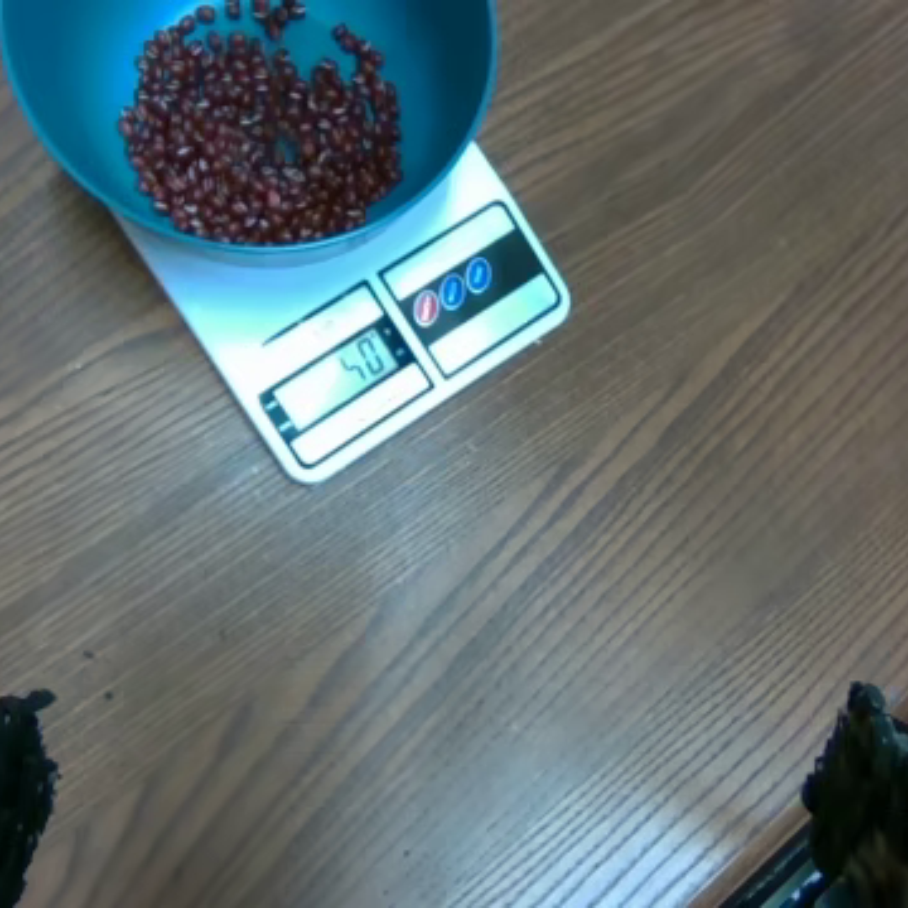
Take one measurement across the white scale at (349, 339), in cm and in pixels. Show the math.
True size ≈ 15.2 cm
Edges: (213, 359), (495, 173)
Size in pixels = √((495 − 213)² + (359 − 173)²) = 338 px
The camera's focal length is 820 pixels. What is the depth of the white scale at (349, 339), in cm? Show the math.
Distance = focal length × true size / size in pixels = 820 × 15.2 / 338 = 36.9 cm
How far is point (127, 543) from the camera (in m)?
0.348
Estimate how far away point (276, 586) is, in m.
0.356
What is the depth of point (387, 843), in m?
0.350
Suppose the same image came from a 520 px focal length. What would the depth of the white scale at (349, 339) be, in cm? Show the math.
Distance = focal length × true size / size in pixels = 520 × 15.2 / 338 = 23.4 cm
